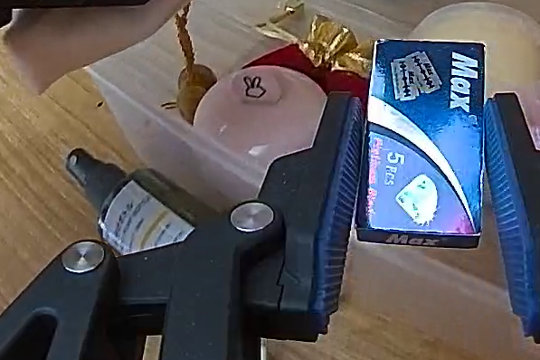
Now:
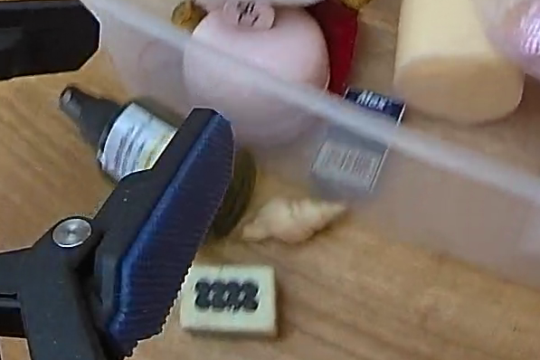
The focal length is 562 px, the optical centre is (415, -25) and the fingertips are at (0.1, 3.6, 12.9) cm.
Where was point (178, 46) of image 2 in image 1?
[179, 122]
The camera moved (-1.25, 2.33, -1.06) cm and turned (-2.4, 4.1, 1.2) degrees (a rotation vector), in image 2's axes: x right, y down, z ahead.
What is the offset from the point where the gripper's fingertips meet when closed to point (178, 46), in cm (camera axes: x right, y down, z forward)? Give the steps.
In image 1: (179, 122)
Lens distortion: too large to triangulate
Estimated depth: about 18.0 cm
Right of the camera: about -8.1 cm
Down from the camera: about 2.4 cm
From the fingertips = (right, down, depth) - fingertips = (-8.1, 2.4, 18.0) - (0.1, 3.6, 12.9) = (-8.2, -1.2, 5.1) cm
Is that point where the fingertips would close? no
